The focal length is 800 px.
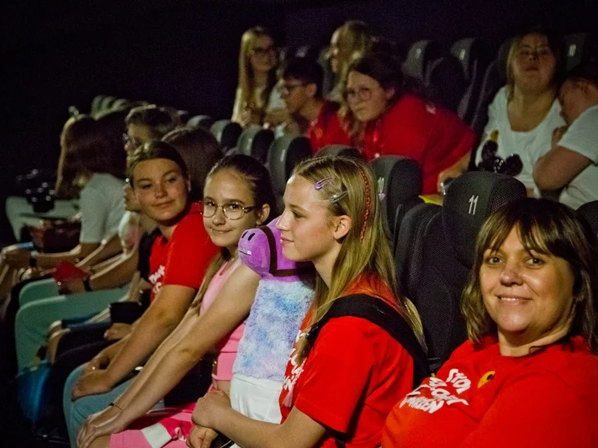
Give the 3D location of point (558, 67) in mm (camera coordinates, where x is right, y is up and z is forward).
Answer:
(1025, 617, 3172)

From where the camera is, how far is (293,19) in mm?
6180

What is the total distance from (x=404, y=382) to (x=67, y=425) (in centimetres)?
141

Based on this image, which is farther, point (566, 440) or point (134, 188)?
point (134, 188)

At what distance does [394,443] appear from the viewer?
1340 millimetres

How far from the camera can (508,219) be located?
1323 mm

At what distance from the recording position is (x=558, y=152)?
274cm

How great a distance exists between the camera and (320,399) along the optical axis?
54.9 inches

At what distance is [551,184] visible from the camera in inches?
109

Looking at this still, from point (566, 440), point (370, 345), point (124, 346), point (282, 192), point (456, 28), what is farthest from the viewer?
point (456, 28)

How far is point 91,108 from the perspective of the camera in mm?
7147

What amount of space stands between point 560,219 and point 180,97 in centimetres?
590

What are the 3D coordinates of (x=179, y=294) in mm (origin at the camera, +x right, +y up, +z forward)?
(-350, -207, 2355)

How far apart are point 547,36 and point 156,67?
14.6 feet

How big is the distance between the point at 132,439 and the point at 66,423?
73 centimetres

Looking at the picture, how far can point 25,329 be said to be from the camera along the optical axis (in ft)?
10.3

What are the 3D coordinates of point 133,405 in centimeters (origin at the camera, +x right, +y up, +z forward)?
(-43, -47, 206)

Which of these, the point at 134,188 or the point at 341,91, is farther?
the point at 341,91

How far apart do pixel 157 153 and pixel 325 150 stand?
0.56 m

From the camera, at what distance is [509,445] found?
45.4 inches

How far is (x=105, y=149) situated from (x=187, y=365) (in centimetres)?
176

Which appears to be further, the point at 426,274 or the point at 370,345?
the point at 426,274

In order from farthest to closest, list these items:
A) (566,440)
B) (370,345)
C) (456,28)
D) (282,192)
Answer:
(456,28) > (282,192) > (370,345) > (566,440)
